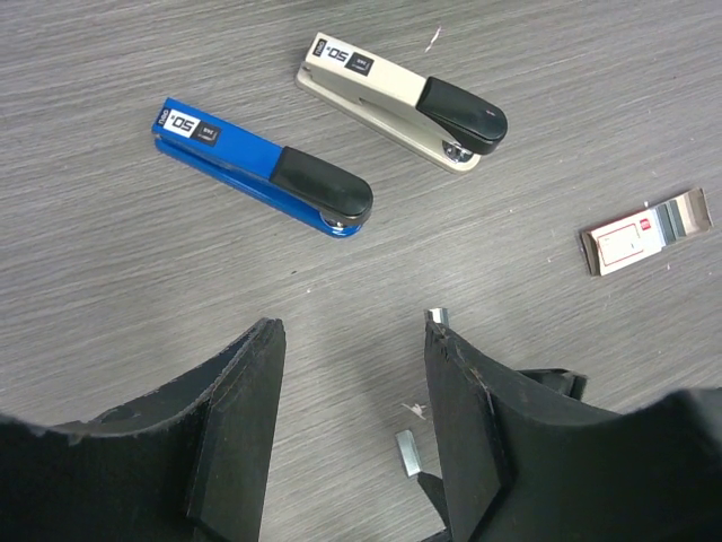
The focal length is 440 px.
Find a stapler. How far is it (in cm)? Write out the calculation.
Position in the image: (437, 119)
Edge pixels: (306, 55), (493, 149)
Size in the image = √((493 − 306)² + (149 − 55)²) = 209 px
Real size ≈ 14.1 cm
Distance from the camera = focal length × real size / size in the image = 440 × 14.1 / 209 = 29.7 cm
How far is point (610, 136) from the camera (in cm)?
38.8
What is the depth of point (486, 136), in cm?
29.4
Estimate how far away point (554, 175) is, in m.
0.374
